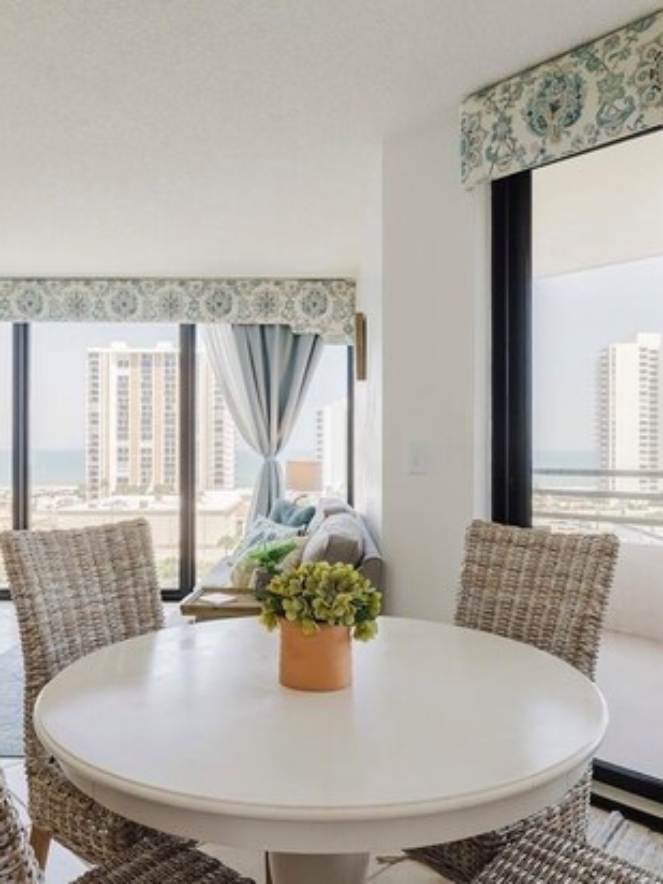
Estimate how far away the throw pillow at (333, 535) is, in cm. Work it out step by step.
Endpoints: (302, 550), (364, 550)
True size: about 26.6 cm
Size in the image = 364 - 302 = 62 px
Focal length: about 700 px
Depth = focal length * true size / size in the image = 700 * 26.6 / 62 = 300.3 cm
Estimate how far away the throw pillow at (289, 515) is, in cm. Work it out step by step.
Endpoints: (269, 514), (314, 514)
True size: about 31.2 cm
Size in the image = 314 - 269 = 45 px
Depth = focal length * true size / size in the image = 700 * 31.2 / 45 = 485.3 cm
